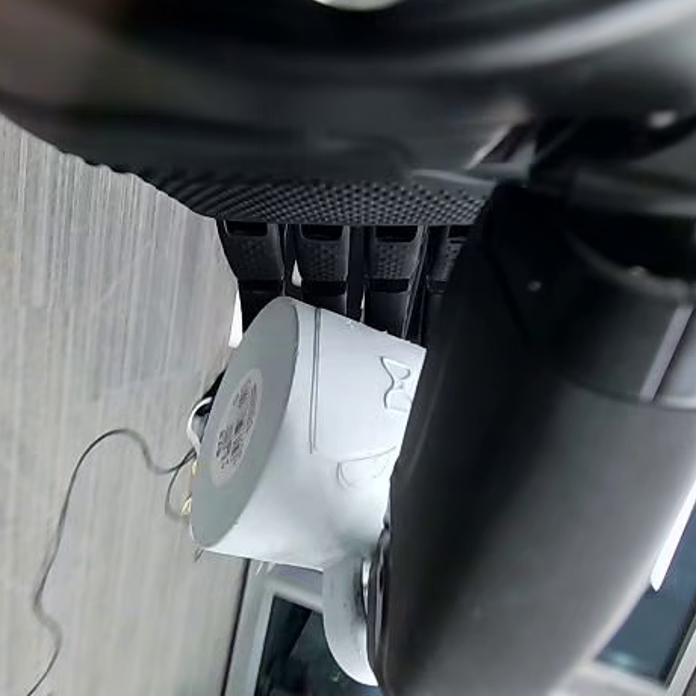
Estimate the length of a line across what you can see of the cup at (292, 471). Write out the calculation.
Real span ≈ 6.3 cm
Edge pixels: (270, 561), (333, 313)
Span in pixels = √((333 - 270)² + (561 - 313)²) = 256 px
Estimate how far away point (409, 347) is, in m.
0.126
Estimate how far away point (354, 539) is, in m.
0.104
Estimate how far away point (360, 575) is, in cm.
10.4
